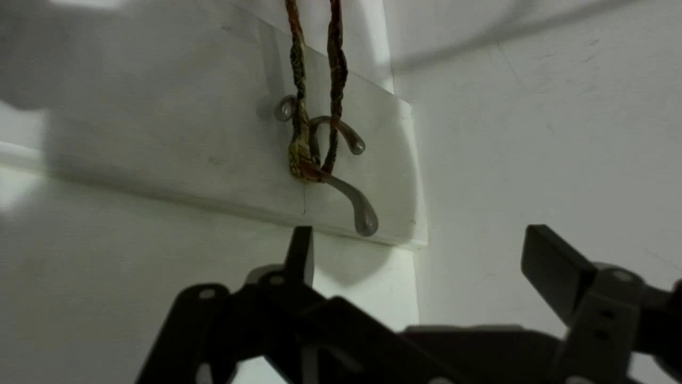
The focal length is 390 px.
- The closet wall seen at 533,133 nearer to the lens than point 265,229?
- nope
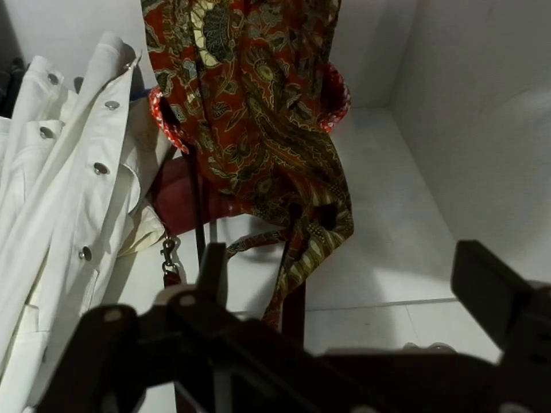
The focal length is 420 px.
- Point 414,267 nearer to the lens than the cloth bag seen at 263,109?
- nope
